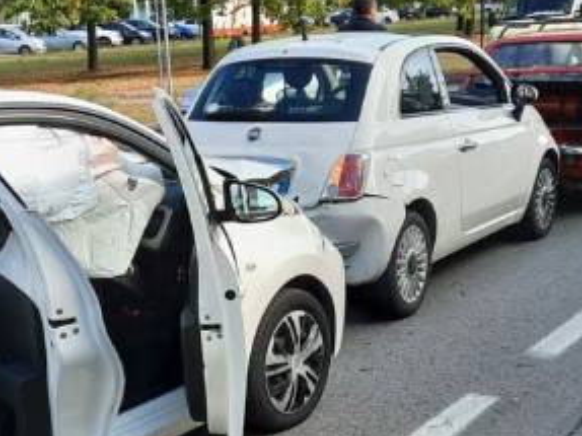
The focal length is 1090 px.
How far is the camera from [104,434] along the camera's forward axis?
3.50m

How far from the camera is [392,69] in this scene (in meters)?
6.68

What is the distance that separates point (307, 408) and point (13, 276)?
6.39ft

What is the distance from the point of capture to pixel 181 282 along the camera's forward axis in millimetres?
4316

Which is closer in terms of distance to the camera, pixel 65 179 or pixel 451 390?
pixel 65 179

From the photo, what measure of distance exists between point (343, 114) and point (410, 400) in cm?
195

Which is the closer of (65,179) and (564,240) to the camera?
(65,179)

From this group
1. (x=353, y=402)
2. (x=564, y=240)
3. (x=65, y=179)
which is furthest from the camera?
(x=564, y=240)

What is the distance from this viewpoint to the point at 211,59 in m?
30.3

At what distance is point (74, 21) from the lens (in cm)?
2234

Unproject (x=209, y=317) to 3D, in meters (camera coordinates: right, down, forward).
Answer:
(-0.28, 0.34, 3.76)

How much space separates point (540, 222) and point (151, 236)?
5.11m

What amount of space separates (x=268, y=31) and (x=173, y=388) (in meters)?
41.5

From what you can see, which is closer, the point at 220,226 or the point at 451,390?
the point at 220,226

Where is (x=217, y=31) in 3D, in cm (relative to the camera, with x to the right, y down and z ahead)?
(-396, -992, 5910)

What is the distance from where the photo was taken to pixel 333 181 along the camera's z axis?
629cm

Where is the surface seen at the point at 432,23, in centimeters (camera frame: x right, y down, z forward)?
(707, -975, 5668)

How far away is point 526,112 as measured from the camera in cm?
824

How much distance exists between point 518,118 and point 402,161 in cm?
185

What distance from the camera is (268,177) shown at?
248 inches

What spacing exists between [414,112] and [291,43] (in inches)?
36.4

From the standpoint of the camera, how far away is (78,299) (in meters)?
3.41

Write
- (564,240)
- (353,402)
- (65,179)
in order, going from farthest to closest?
(564,240)
(353,402)
(65,179)
